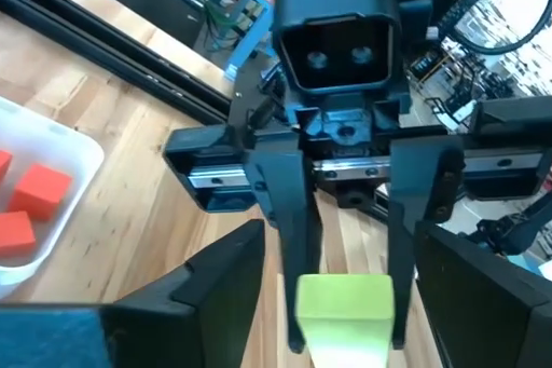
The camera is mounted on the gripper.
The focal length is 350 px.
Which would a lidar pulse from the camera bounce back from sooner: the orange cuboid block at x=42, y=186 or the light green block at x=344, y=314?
the light green block
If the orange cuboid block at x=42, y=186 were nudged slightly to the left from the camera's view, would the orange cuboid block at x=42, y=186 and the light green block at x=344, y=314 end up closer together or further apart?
further apart
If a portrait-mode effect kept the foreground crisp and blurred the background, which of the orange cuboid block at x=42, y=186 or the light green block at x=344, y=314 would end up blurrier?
the orange cuboid block
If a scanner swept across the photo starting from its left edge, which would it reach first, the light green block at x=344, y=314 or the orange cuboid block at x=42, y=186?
the orange cuboid block
